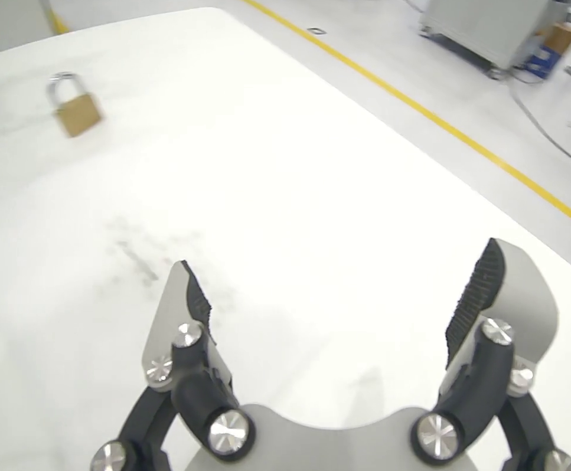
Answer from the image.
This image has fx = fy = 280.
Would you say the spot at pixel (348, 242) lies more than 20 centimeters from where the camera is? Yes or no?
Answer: Yes.
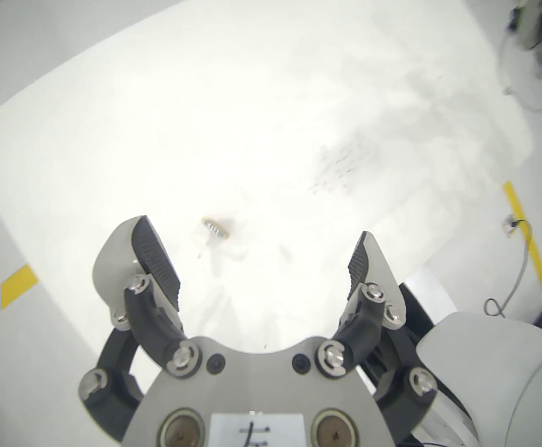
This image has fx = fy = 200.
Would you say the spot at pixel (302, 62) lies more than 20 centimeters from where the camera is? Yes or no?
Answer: Yes.
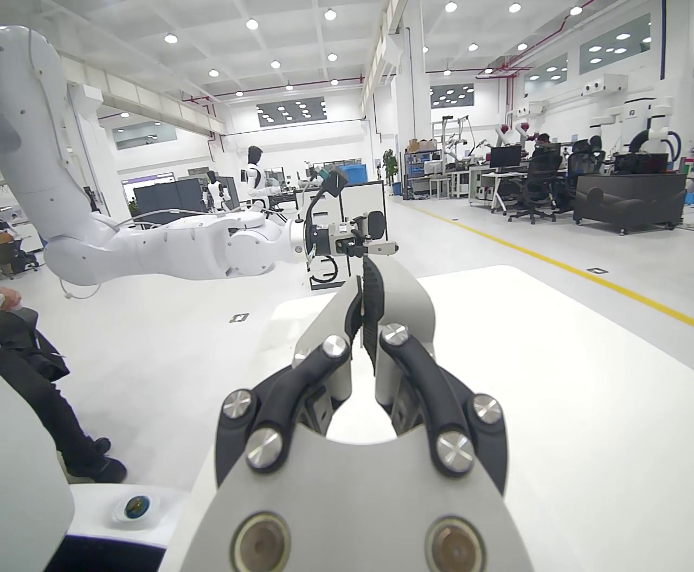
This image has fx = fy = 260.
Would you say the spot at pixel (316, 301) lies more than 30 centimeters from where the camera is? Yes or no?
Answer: Yes.
